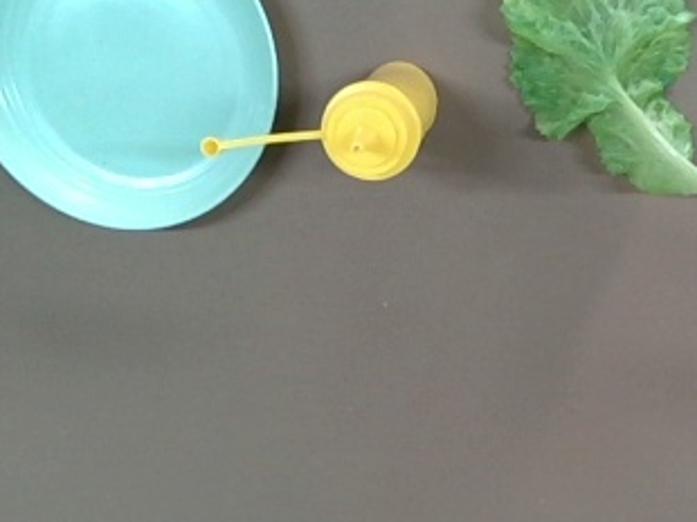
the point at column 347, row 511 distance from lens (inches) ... 25.3
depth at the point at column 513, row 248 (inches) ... 22.2
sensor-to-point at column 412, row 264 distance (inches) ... 22.8
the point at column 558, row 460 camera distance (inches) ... 23.6
